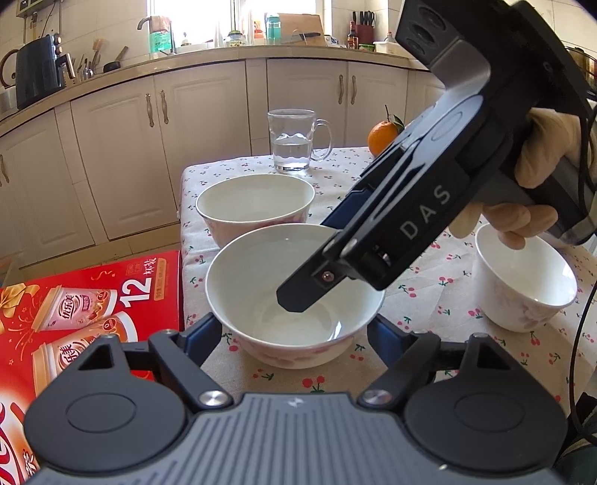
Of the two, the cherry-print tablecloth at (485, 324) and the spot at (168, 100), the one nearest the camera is the cherry-print tablecloth at (485, 324).
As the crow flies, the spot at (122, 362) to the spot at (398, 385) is 8.0 centimetres.
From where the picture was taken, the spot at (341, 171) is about 45.4 centimetres away.
